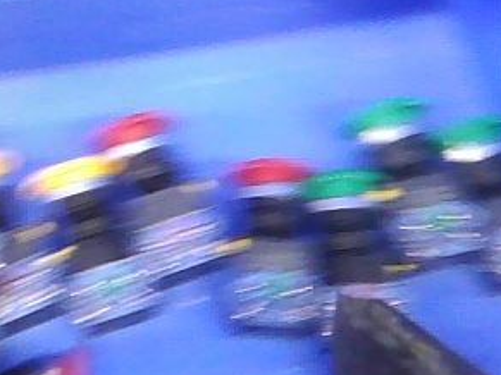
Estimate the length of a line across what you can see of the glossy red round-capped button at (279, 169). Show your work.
Real size ~ 3.7 cm
Endpoints: (228, 175), (308, 167)
Size in pixels = sqrt((308 - 228)**2 + (175 - 167)**2) = 80 px
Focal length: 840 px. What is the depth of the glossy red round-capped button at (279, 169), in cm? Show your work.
Distance from the camera = focal length * real size / size in pixels = 840 * 3.7 / 80 = 38.9 cm
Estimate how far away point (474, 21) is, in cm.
43.0
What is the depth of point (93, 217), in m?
0.369
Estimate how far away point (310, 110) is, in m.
0.426
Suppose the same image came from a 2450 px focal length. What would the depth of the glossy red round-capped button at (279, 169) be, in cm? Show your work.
Distance from the camera = focal length * real size / size in pixels = 2450 * 3.7 / 80 = 113.3 cm
